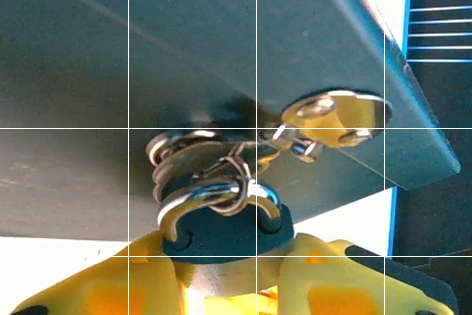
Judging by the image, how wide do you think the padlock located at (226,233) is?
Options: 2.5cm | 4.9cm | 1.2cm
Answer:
2.5cm
